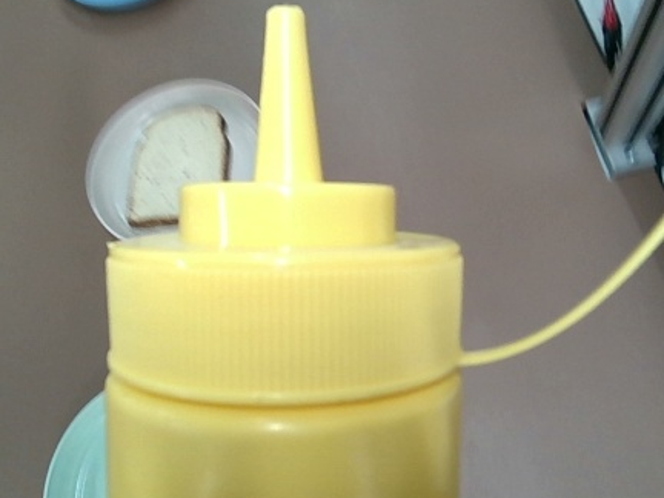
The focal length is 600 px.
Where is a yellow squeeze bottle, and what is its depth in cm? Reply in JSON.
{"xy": [285, 391], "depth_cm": 8.1}
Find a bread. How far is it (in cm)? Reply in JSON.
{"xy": [185, 148], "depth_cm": 62.2}
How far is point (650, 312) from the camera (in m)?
0.515
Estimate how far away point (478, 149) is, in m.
0.594
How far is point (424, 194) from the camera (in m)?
0.585
